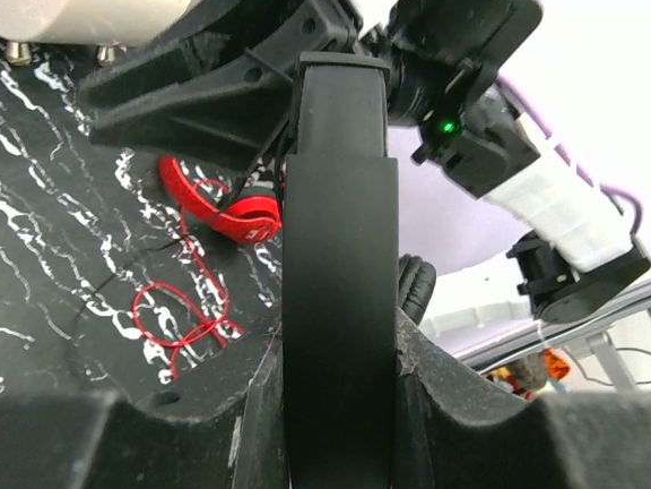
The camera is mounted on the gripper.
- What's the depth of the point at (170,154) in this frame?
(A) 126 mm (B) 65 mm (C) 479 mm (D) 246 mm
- D
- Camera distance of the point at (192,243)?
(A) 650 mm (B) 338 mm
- A
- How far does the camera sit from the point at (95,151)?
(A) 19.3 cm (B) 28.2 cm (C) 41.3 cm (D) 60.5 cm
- D
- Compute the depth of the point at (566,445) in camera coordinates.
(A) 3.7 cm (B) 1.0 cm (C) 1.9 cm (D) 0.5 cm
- A
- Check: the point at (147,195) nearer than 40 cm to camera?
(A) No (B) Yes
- A
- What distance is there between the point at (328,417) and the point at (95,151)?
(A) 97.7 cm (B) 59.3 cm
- B
